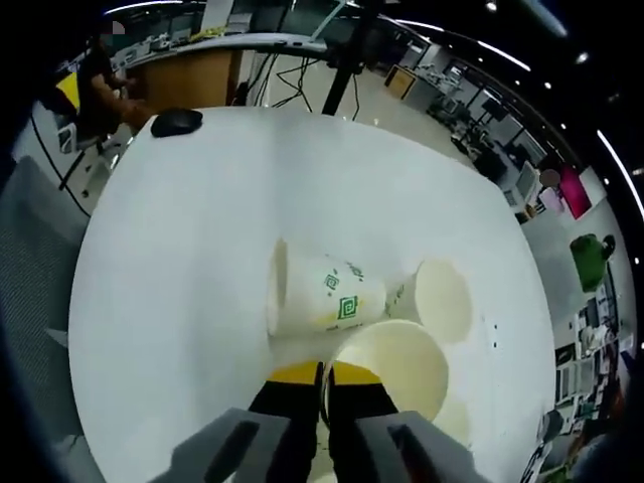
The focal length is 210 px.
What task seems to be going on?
A gripper seems to be picking up or gathering paper cups on a table.

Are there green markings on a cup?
Yes, a white cup has green square patterns on it.

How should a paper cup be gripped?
Gently, so it isn't crushed.

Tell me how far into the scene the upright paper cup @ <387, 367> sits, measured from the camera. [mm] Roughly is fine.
Maybe 134 millimeters.

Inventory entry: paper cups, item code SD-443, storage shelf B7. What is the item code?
SD-443

